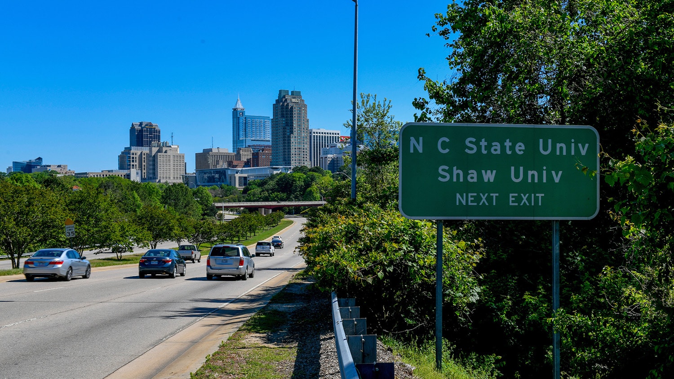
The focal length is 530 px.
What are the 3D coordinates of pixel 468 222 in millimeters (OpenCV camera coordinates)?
(3198, 814, 12938)

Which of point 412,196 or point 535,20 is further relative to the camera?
point 535,20

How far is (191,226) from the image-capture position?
70.3 metres

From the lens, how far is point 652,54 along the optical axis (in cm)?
1059

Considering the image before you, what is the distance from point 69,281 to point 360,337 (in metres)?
21.5

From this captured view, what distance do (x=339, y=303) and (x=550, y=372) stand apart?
18.5 feet

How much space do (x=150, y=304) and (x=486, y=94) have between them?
10.8 meters

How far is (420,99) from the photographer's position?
15000mm

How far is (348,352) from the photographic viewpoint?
14.7ft

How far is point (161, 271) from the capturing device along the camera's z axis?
84.7ft

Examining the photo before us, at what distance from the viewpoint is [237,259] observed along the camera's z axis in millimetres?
24938

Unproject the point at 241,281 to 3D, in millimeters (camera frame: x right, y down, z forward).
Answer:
(-4443, 4296, 24859)

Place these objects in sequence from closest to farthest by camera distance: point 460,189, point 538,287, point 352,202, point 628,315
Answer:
1. point 460,189
2. point 628,315
3. point 538,287
4. point 352,202

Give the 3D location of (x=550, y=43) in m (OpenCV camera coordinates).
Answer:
(4.91, -3.36, 12.22)

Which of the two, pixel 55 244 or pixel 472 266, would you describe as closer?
pixel 472 266

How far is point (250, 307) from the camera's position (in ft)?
49.2

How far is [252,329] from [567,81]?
351 inches

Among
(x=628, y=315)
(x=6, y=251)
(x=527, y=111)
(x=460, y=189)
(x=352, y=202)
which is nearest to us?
(x=460, y=189)

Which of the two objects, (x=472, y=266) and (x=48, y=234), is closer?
(x=472, y=266)

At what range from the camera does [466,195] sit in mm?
6199

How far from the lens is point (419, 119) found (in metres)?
14.7

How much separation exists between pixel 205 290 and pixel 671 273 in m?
15.7

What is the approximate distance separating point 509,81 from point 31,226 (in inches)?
1150
